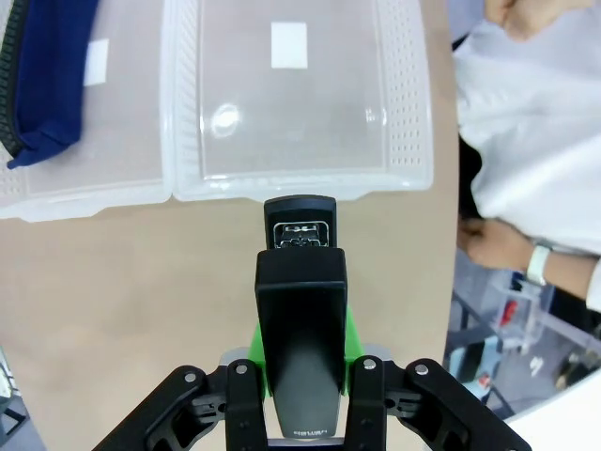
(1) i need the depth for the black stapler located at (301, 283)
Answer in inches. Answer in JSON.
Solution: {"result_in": 3.5}
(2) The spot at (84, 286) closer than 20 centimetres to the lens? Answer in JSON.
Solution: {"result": false}
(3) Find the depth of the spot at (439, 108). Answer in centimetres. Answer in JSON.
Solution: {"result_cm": 33.7}
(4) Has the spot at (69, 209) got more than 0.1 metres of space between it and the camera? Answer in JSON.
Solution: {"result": true}
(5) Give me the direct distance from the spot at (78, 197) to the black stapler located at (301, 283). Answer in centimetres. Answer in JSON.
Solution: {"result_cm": 31.9}
